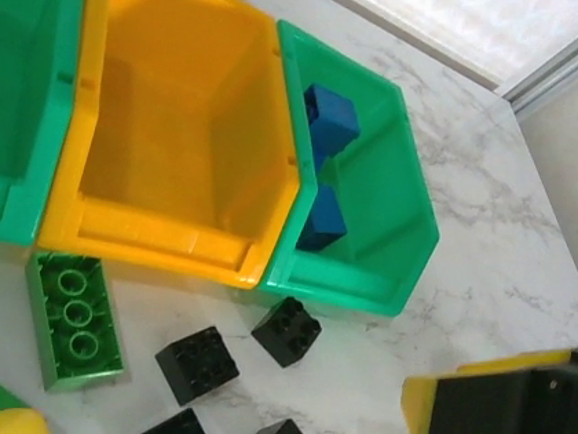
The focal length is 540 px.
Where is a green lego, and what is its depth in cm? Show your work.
Position in the image: (77, 343)
Endpoints: (63, 253), (86, 385)
Apparent size = sqrt((86 - 63)^2 + (385 - 253)^2) = 134 px
Real size: about 6.7 cm
Depth = focal length * real size / apparent size = 540 * 6.7 / 134 = 27.0 cm
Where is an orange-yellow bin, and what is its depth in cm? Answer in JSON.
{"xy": [178, 178], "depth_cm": 35.1}
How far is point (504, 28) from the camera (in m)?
0.730
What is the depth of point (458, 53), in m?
0.758
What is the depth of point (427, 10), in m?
0.677
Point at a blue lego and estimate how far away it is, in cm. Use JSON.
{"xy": [325, 226], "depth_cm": 37.1}
